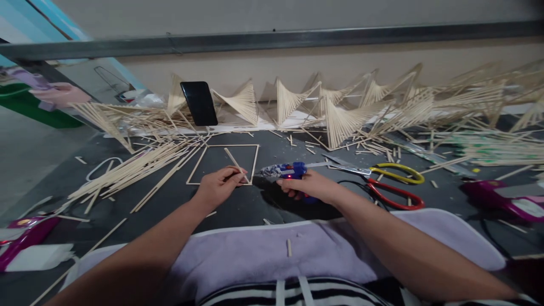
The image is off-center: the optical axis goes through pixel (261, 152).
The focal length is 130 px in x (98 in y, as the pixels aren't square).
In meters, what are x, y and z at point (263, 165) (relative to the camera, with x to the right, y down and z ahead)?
(0.005, 0.046, 0.369)

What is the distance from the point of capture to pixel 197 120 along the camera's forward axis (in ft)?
1.433

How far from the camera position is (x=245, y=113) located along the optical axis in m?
0.451

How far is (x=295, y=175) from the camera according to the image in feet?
0.826

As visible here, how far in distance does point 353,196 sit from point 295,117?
41.0 cm

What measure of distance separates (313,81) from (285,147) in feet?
1.114

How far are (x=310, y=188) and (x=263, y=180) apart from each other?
0.450 ft

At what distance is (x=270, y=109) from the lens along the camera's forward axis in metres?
0.541

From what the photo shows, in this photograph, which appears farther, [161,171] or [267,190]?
[161,171]

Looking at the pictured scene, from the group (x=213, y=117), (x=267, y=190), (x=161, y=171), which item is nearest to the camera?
(x=267, y=190)

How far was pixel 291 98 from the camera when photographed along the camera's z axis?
44.2 cm

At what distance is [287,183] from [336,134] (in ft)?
0.812

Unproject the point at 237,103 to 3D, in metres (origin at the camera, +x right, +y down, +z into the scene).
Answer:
(-0.076, -0.213, 0.440)

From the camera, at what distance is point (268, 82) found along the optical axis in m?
0.490

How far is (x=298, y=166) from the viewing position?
24.5 centimetres

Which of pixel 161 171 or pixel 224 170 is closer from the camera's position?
pixel 224 170

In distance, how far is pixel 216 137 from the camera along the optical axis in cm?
45.3

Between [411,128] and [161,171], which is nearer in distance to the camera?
[161,171]

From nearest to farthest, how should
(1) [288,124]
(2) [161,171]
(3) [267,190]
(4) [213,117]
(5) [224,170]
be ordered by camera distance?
1. (5) [224,170]
2. (3) [267,190]
3. (2) [161,171]
4. (4) [213,117]
5. (1) [288,124]

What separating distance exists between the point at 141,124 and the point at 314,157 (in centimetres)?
60.9

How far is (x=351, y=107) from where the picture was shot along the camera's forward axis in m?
0.551

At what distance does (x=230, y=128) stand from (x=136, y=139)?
323mm

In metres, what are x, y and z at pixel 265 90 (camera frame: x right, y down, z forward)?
(0.018, -0.326, 0.523)
